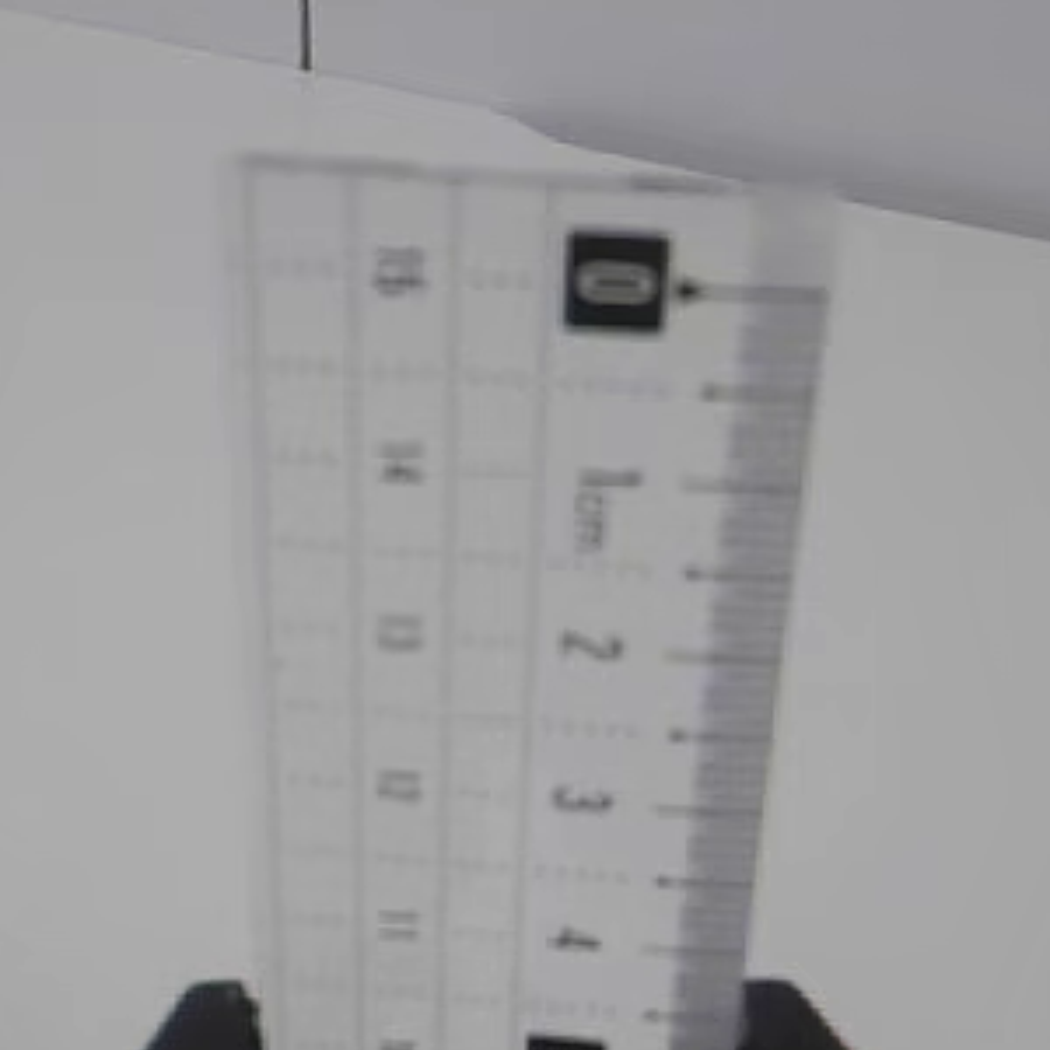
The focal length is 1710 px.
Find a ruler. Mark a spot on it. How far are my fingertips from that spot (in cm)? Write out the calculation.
Where the fingertips would meet: at (480, 1032), depth ~ 12.1 cm
Ruler: at (533, 390), depth ~ 8.6 cm
Forward = object depth - fingertip depth = 8.6 - 12.1 = -3.5 cm
Right of the fingertips ~ 0.3 cm
Down from the fingertips ~ -4.0 cm
Distance = sqrt(forward**2 + right**2 + down**2) = sqrt((-3.5)**2 + 0.3**2 + (-4.0)**2) = 5.3 cm
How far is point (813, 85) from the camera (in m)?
0.77
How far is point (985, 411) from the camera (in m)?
0.62
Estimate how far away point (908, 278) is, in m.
0.70
